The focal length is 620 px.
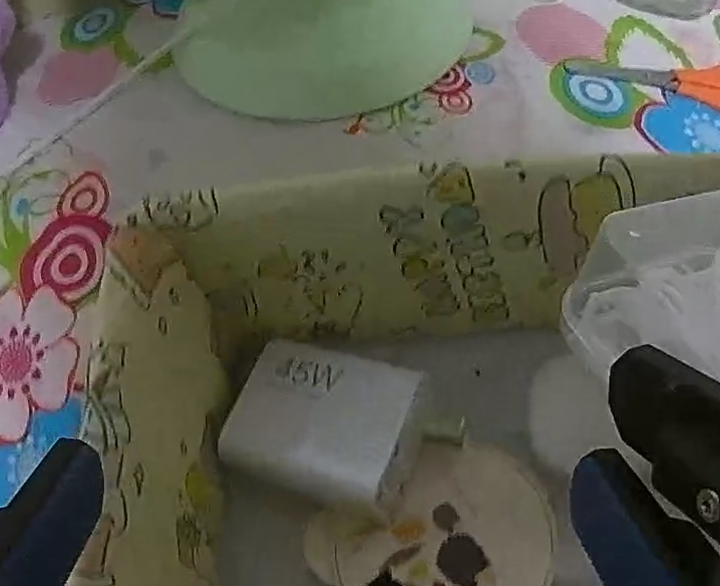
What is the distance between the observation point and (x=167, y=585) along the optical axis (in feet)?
0.455

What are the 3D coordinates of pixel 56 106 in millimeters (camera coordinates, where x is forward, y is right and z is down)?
(321, -179, -109)

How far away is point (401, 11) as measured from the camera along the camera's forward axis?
31.0 cm

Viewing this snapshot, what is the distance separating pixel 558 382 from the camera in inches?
7.87

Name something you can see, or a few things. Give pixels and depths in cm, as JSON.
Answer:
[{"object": "fabric bin", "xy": [145, 458], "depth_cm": 14.3}, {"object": "bear-shaped coaster", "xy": [441, 563], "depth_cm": 18.3}, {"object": "white charger", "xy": [321, 422], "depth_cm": 18.5}]

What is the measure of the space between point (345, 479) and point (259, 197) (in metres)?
0.084

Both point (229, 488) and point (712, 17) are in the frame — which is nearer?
point (229, 488)

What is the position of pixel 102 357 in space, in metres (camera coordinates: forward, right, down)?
(0.136, -0.061, 0.016)

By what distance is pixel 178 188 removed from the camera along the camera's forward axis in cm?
28.5

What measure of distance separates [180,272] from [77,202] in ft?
0.498

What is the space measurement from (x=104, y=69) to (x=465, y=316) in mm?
269

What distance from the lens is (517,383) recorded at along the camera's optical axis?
8.60 inches

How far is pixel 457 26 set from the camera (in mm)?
320

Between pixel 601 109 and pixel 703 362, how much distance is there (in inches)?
8.93

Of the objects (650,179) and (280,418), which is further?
(280,418)

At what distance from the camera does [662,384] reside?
9.0cm

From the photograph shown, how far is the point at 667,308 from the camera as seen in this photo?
11.2cm

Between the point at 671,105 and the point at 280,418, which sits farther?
the point at 671,105
